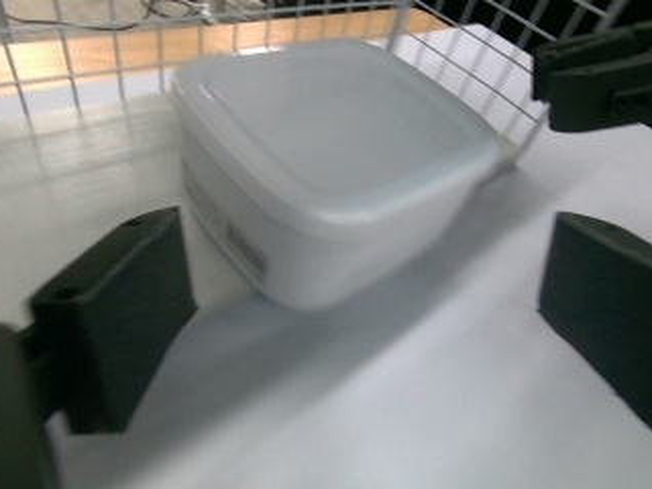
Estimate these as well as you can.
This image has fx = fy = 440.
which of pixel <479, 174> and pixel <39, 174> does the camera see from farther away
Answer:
pixel <39, 174>
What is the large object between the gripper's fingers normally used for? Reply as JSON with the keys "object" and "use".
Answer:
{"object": "lidded plastic container", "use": "storing food or small items"}
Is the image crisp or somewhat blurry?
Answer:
The image is somewhat blurry, with soft edges and little fine detail.
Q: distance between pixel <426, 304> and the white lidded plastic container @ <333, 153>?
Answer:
approx. 10.5 cm
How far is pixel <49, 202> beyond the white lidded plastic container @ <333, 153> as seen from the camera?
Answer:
approx. 3.7 cm
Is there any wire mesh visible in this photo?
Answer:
Yes, there is.
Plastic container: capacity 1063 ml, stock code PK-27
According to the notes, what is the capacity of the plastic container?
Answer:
The plastic container has a capacity of 1063 ml.
